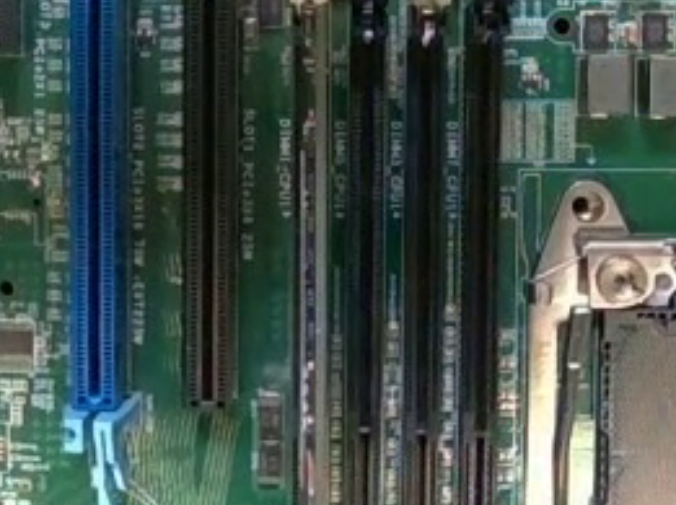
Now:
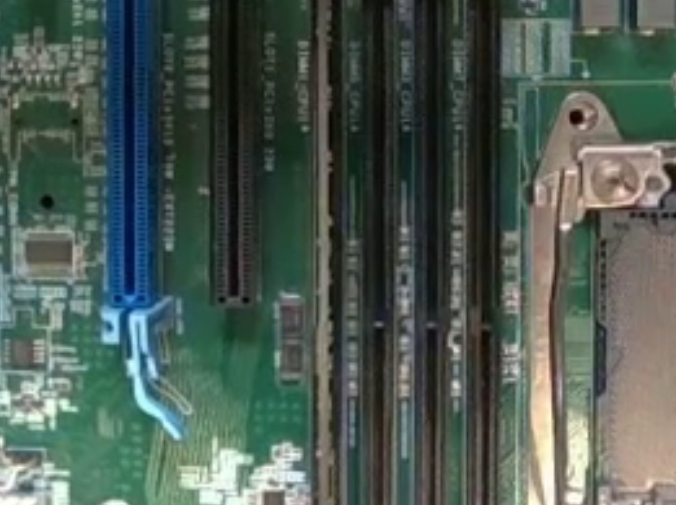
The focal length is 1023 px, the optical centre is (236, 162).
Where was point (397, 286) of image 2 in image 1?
[384, 385]
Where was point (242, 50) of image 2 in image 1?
[218, 128]
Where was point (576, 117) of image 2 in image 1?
[580, 206]
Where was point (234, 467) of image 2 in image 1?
out of view
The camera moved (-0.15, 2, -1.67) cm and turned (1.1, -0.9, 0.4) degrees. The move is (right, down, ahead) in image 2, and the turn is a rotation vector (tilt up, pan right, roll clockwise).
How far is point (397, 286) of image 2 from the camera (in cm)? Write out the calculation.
Same point in image 1: (384, 385)
Lens distortion: small
Corrected for the turn = (384, 385) rotated by (-1.1, 0.9, -0.4) degrees = (403, 405)
Disparity in y = 405 - 286 = 119 px
Pixels from centre = 405 - 162 = 243 px
Depth = (focal length · move down - pixels from centre · move ahead) / disparity = (1023 · 2 - 243 · (-1.67)) / 119 = (2046 - (-405.81)) / 119 = 2451.81 / 119 = 20.6 cm
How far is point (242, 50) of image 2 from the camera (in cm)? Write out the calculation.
Same point in image 1: (218, 128)
Lens distortion: small
Corrected for the turn = (218, 128) rotated by (-1.1, 0.9, -0.4) degrees = (234, 148)
Disparity in y = 148 - 50 = 98 px
Pixels from centre = 148 - 162 = -14 px
Depth = (focal length · move down - pixels from centre · move ahead) / disparity = (1023 · 2 - (-14) · (-1.67)) / 98 = (2046 - 23.38) / 98 = 2022.62 / 98 = 20.6 cm
